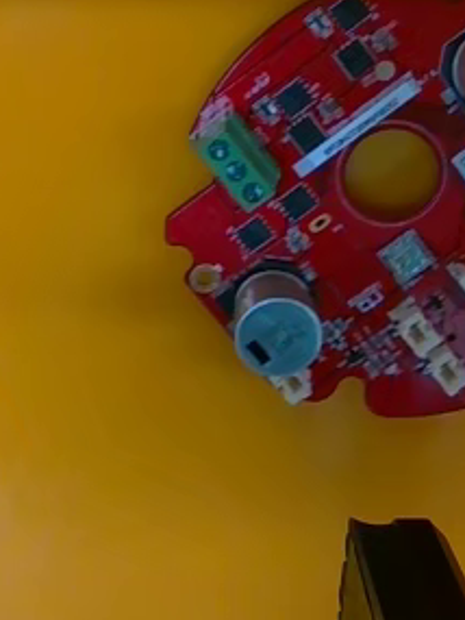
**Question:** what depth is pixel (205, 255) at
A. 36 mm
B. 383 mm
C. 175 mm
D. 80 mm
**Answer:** C.

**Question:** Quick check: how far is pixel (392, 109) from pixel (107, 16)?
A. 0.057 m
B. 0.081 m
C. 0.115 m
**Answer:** A.

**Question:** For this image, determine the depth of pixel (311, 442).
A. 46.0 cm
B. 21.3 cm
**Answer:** B.

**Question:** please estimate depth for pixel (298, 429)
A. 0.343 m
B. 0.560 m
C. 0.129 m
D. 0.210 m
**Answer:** D.

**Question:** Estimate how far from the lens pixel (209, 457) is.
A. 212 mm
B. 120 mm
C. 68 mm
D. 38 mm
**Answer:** A.

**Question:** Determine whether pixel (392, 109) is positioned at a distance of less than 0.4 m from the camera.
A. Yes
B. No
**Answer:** A.

